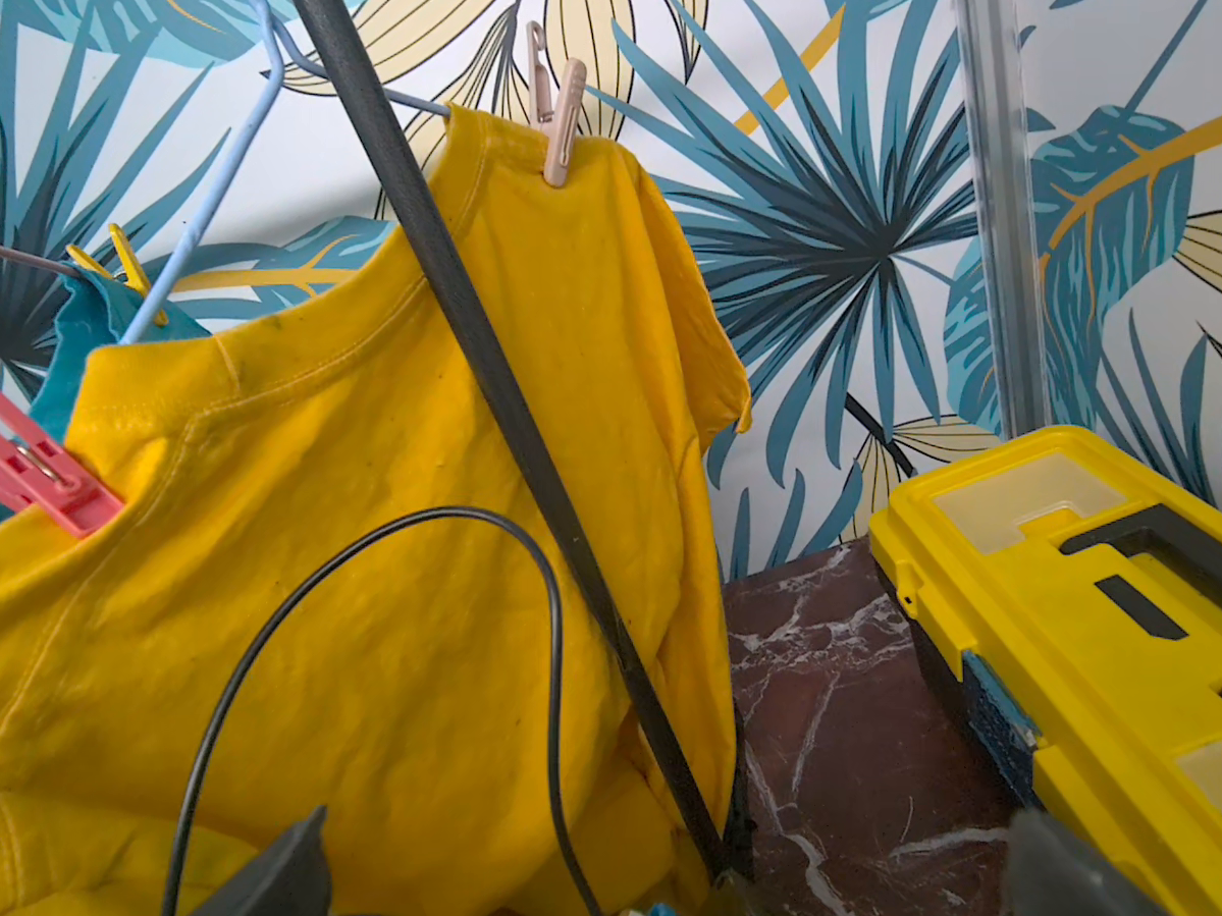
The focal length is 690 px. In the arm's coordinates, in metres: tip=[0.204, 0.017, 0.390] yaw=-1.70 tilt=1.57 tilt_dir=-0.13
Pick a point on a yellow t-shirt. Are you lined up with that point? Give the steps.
Yellow t-shirt: pixel (388, 665)
Where the gripper would land, going straight down: below the image
Gap right in the image ≈ -0.130 m
Gap up in the image ≈ 0.136 m
Image right, in the arm's axes = (cos(yaw), sin(yaw)) = (cos(-1.70), sin(-1.70)) = (-0.129, -0.992)
Image up, in the arm's axes = (-sin(yaw), cos(yaw)) = (0.992, -0.129)
Move = gap right × image right + gap up × image up = -0.130 × (-0.129, -0.992) + 0.136 × (0.992, -0.129) = (0.152, 0.111) m
New position = tip + move = (0.204, 0.017) + (0.152, 0.111) = (0.356, 0.128) m
Length of the move = √(0.152² + 0.111²) = 0.188 m
Lined up (within 0.02 m)? 0.188 ≥ 0.02, so no
